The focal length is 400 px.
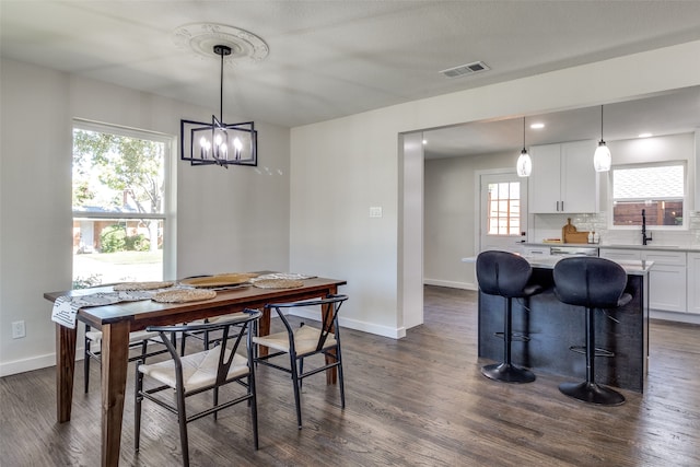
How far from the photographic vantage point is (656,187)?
5320mm

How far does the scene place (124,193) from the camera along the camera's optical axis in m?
3.72

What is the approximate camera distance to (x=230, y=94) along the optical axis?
3.78 meters

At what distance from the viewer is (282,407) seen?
8.44 feet

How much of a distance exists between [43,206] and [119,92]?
1183mm

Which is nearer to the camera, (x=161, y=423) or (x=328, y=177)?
(x=161, y=423)

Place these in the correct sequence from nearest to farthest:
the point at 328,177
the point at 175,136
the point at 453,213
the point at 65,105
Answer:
the point at 65,105
the point at 175,136
the point at 328,177
the point at 453,213

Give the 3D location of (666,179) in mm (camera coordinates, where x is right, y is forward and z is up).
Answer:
(4146, 5273, 702)

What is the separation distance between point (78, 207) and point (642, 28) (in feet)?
14.2

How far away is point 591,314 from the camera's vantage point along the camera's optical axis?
275 centimetres

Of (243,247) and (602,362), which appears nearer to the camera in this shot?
(602,362)

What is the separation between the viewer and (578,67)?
3027 millimetres

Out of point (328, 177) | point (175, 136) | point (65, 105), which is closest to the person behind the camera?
point (65, 105)

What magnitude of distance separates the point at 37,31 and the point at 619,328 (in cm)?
442

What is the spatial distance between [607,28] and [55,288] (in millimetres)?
4392

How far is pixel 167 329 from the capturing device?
5.98 ft

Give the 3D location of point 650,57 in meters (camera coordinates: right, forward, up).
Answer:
(2.06, 2.76, 1.21)

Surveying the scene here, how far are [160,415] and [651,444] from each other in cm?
278

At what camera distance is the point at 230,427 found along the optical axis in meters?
2.32

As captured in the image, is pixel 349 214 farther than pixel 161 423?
Yes

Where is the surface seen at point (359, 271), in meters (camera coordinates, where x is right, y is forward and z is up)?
(0.10, 4.50, -0.43)

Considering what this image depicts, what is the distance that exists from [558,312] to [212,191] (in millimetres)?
3494

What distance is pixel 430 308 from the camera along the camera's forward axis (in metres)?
5.56
